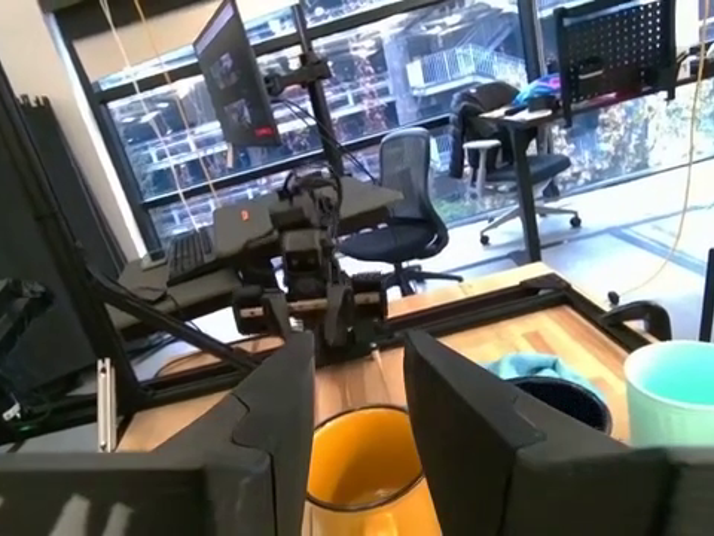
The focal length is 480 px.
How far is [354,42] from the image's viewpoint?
11.427 feet

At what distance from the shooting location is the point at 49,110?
320.7cm

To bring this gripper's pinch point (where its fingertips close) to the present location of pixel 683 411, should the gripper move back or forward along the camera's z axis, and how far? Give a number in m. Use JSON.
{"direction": "forward", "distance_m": 0.239}

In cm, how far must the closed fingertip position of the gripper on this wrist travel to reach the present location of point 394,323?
72.6

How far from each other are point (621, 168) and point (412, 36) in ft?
6.107

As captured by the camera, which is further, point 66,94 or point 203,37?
point 66,94

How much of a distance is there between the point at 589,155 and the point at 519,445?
416.0 cm

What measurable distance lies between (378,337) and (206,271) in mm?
595

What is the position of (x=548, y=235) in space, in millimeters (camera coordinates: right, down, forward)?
(1329, -224, 3480)

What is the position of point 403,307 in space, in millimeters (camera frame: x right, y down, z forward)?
(84, 73, 899)

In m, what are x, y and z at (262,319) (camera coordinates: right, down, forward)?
(-0.117, 0.063, 0.588)

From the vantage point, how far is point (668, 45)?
2.128 m

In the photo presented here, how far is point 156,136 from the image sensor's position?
3478 millimetres

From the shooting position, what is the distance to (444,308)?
32.95 inches

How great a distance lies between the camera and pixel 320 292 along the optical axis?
592mm

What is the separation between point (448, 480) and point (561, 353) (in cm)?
64.4

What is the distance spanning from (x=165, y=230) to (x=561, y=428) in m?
3.977

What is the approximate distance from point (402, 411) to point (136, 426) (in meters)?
0.530

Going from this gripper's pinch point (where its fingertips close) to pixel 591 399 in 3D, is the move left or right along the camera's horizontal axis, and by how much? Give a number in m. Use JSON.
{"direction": "right", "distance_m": 0.175}

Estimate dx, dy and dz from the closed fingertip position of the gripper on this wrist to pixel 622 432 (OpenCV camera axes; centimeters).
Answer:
(24.3, 13.4, 35.4)

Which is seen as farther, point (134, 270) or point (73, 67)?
point (73, 67)

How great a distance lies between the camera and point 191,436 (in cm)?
6.0

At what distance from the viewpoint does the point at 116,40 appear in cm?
325.3

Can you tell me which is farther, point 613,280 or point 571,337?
point 613,280

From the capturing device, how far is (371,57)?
352.0cm

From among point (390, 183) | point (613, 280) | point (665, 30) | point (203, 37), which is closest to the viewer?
point (203, 37)

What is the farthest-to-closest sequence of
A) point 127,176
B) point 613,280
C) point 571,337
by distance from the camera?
point 127,176
point 613,280
point 571,337
